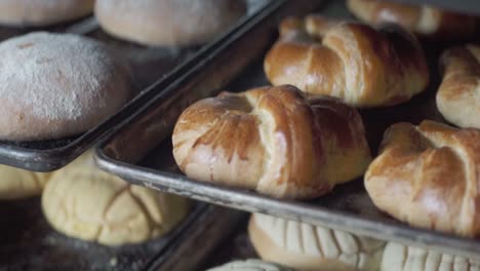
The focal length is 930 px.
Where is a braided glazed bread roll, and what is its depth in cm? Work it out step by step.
Pixel: (271, 141)
Opposite edges: (172, 137), (367, 147)
Size in pixels = √((367 - 172)² + (147 - 137)²) = 195 px
Real size ≈ 12.0 cm
Depth = focal length × real size / size in pixels = 930 × 12.0 / 195 = 57.2 cm
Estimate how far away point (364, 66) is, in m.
0.652
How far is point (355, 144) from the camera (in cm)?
58.9
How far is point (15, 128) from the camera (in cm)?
62.6
